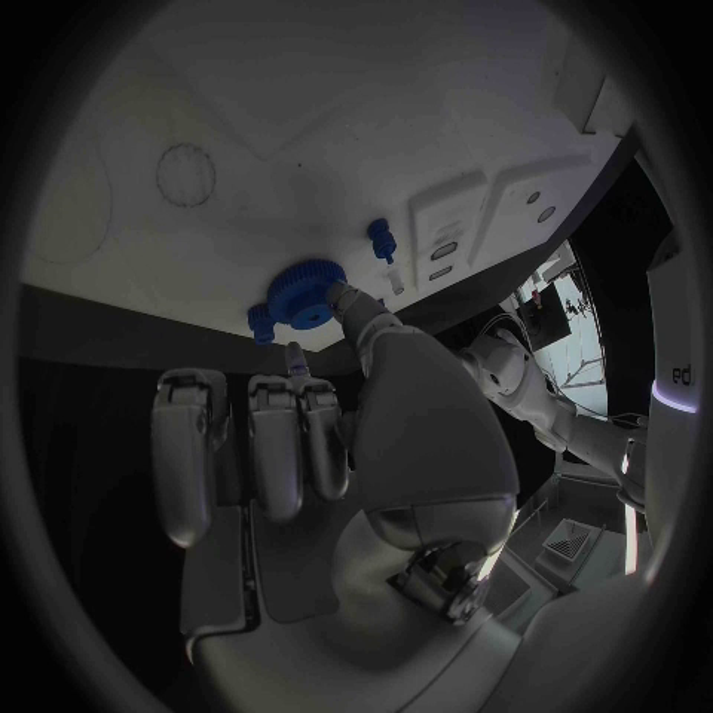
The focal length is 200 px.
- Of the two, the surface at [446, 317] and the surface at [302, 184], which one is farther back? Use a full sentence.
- Measured from the camera, the farther of the surface at [446, 317] and the surface at [302, 184] is the surface at [446, 317].
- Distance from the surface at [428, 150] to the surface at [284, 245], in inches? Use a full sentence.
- The distance from the surface at [284, 245] to the surface at [428, 150] is 3.3 inches.
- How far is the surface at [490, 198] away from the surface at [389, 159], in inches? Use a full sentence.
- The distance of the surface at [490, 198] from the surface at [389, 159] is about 3.5 inches.
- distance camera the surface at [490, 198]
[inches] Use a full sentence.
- Relative to the camera, the surface at [490, 198] sits at a depth of 4.1 inches.
